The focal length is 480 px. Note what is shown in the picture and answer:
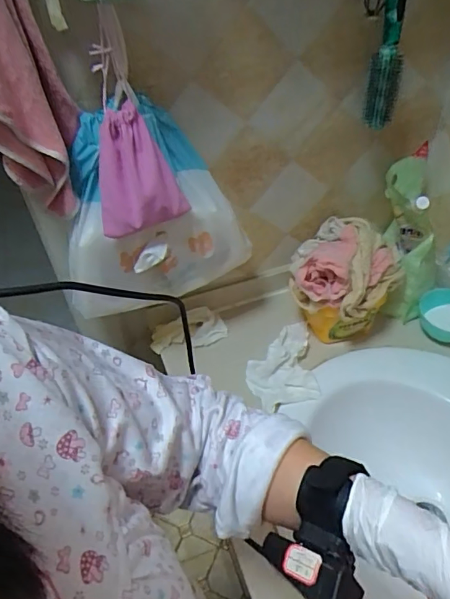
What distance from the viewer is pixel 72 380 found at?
29.7 centimetres

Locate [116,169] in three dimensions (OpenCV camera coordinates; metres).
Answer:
(-0.122, -0.146, 0.539)

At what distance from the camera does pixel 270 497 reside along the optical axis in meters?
0.36

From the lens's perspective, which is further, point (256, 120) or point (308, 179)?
point (308, 179)

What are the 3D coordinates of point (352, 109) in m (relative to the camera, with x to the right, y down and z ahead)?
(0.184, -0.273, 0.691)

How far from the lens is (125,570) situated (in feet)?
0.88

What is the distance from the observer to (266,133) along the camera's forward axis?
70.4cm

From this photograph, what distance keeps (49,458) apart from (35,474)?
11mm

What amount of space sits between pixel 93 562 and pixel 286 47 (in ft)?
1.94

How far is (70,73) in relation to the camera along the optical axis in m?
0.57

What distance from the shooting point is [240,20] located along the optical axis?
55.2 cm

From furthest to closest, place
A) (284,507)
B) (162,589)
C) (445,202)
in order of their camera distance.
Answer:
(445,202) → (284,507) → (162,589)

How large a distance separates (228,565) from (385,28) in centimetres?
124.8

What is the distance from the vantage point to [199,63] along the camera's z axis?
555 millimetres

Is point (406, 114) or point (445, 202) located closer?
point (406, 114)

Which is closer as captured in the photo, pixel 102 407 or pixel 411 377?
pixel 102 407

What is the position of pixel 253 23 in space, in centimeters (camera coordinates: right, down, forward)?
(3.3, -32.1, 55.9)

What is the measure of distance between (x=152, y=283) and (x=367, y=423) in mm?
392

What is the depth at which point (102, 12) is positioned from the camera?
18.93 inches

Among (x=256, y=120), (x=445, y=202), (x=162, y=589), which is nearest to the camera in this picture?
(x=162, y=589)

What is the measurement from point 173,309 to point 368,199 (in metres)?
0.40

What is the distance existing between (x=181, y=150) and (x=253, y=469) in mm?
393

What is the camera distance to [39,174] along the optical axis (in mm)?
548
